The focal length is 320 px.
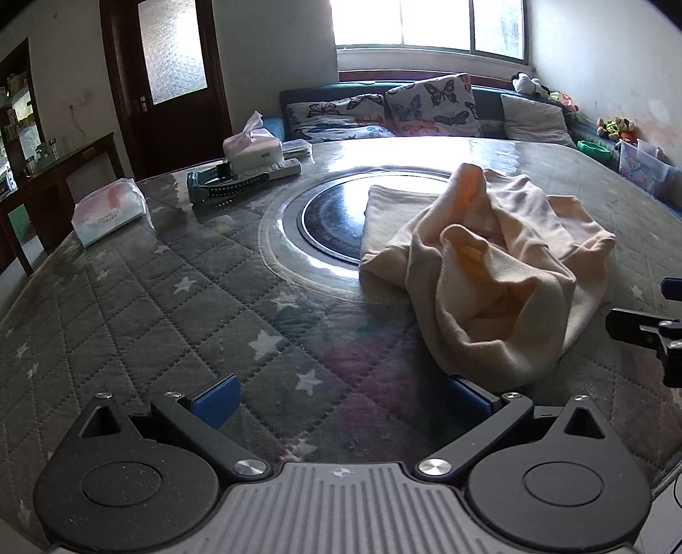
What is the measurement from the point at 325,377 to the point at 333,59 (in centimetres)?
224.2

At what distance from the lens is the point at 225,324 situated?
229 millimetres

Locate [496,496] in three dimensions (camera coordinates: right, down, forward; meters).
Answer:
(0.030, 0.039, 0.048)

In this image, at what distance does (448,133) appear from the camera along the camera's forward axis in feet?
5.766

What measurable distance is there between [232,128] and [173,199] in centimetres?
181.5

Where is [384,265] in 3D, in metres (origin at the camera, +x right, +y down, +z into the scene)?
(0.031, -0.026, 0.242)

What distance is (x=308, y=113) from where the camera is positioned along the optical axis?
5.552 ft

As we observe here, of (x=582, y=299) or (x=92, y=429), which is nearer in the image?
(x=92, y=429)

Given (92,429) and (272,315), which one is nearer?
(92,429)

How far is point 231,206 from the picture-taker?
0.395m

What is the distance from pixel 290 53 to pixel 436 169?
6.244 feet

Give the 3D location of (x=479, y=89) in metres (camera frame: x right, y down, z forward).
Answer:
(0.965, -1.497, 1.737)

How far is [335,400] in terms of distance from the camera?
17.6cm

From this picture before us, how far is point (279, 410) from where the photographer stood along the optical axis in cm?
17.3

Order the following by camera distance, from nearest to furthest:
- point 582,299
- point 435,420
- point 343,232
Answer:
point 435,420 < point 582,299 < point 343,232

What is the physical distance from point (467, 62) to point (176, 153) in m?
2.650

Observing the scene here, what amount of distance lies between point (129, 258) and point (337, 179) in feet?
0.995

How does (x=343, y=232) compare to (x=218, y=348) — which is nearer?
(x=218, y=348)

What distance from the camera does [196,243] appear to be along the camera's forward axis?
0.327m

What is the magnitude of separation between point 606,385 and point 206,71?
266.5cm

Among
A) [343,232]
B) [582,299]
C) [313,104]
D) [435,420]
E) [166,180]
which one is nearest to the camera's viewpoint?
[435,420]

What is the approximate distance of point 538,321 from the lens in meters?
0.157

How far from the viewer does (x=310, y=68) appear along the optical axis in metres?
1.698
